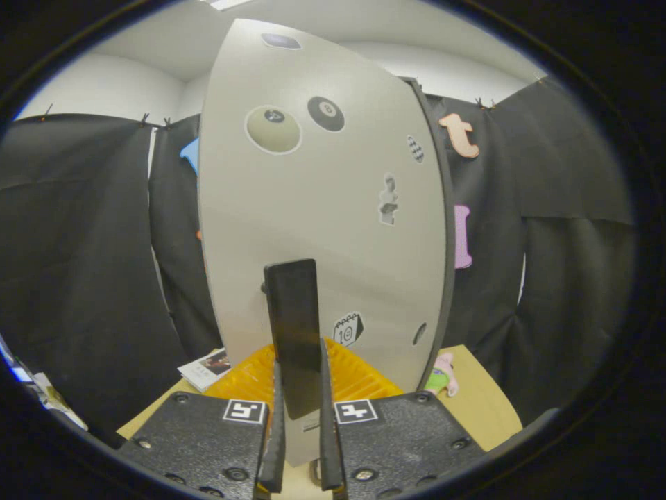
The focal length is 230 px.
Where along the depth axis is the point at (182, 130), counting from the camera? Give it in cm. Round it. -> ~86 centimeters
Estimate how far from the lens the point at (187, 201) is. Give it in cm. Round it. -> ~88 centimeters
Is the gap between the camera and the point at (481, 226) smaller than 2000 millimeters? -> yes
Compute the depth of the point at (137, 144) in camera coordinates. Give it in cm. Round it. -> ~72 centimeters
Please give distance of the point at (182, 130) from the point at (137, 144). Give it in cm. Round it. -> ~27 centimeters
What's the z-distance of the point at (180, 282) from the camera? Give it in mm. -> ~889 millimeters
